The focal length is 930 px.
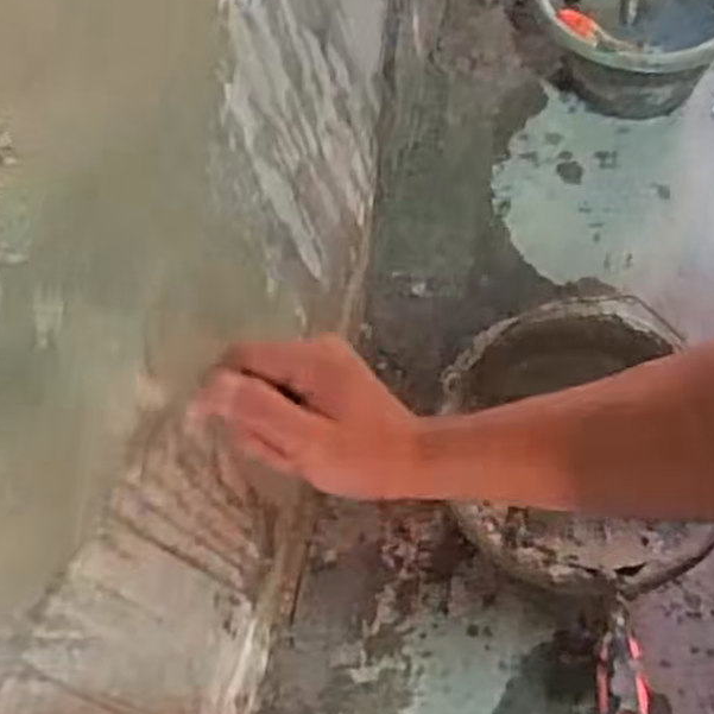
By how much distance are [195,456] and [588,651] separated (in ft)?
1.407

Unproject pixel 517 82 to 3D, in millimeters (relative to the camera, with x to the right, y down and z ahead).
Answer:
(204, -350, 1148)

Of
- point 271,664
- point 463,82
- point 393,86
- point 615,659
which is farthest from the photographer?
point 463,82

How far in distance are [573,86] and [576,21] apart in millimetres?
144

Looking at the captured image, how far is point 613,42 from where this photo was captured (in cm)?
99.3

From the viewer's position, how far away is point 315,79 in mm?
809

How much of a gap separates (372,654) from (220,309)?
14.96 inches

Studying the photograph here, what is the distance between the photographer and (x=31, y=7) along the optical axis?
44.8 cm

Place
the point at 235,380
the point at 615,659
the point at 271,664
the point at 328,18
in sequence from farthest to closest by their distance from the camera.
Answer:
the point at 271,664
the point at 328,18
the point at 615,659
the point at 235,380

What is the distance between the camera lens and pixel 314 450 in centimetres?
51.5

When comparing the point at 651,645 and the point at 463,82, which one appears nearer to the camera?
the point at 651,645

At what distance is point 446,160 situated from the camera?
1.135 metres

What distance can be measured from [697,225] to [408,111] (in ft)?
1.194

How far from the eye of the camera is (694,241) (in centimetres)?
102.2

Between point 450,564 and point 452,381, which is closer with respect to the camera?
point 452,381

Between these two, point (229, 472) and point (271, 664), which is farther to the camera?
point (271, 664)

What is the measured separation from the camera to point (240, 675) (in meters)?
0.813

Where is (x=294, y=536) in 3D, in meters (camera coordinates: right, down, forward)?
(-0.059, 0.172, 0.933)

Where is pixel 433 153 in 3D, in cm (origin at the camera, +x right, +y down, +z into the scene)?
(9.5, -25.3, 113.4)

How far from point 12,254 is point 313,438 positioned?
177 millimetres

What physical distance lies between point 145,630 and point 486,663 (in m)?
0.366

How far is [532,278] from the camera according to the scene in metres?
1.033

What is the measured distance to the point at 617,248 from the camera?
3.406ft
